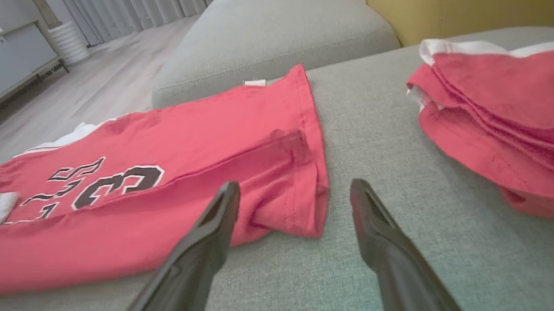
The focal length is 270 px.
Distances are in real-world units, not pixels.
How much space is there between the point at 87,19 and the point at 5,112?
1.835 metres

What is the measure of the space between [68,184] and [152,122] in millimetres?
107

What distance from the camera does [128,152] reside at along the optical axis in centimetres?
28.8

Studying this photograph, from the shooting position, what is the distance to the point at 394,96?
25.1 centimetres

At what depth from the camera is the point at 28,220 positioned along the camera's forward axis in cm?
23.6

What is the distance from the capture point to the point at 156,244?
0.555 ft

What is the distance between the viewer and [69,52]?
2.894m

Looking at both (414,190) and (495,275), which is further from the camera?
(414,190)

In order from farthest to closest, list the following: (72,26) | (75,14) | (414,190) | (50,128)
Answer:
(75,14)
(72,26)
(50,128)
(414,190)

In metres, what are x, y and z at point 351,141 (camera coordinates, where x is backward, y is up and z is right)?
(-0.213, 0.011, 0.059)

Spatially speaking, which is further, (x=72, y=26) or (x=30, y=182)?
(x=72, y=26)

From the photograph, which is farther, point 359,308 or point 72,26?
point 72,26

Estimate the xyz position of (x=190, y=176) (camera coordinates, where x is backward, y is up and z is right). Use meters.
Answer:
(-0.196, -0.015, -0.061)

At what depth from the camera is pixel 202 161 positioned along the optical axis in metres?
0.233

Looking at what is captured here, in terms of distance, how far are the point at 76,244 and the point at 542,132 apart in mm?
276

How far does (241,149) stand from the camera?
0.193 meters

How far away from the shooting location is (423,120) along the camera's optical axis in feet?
0.603

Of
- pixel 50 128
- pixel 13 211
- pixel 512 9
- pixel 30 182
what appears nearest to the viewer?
pixel 13 211

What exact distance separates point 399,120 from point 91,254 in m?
0.243

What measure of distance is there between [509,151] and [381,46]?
1.586ft

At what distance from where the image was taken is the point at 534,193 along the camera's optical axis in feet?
0.356

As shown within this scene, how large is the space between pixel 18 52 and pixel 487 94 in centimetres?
311.2

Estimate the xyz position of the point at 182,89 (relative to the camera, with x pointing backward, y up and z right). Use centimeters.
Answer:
(-58.5, 13.7, -19.5)
